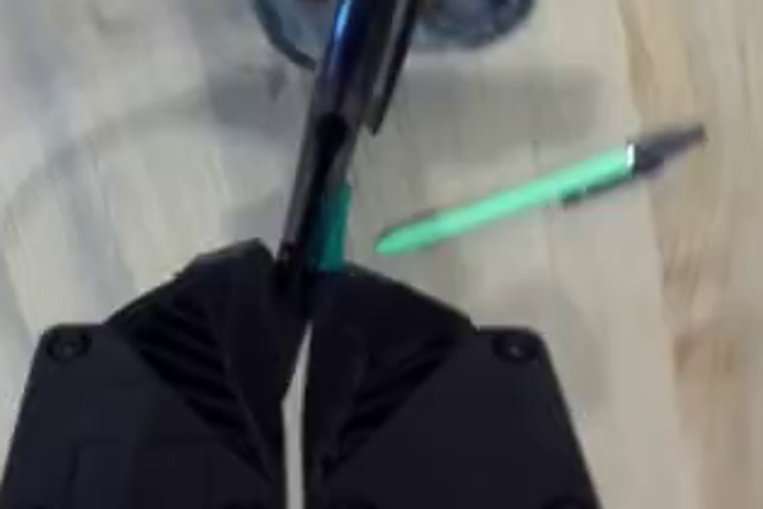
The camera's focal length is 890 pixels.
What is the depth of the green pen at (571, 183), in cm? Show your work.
True span ≈ 14.5 cm
Opposite edges: (383, 254), (702, 134)
Apparent span = sqrt((702 - 383)^2 + (254 - 134)^2) = 341 px
Depth = focal length * true span / apparent span = 890 * 14.5 / 341 = 37.8 cm
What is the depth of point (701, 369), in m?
0.403
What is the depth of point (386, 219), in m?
0.388
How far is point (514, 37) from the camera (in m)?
0.370
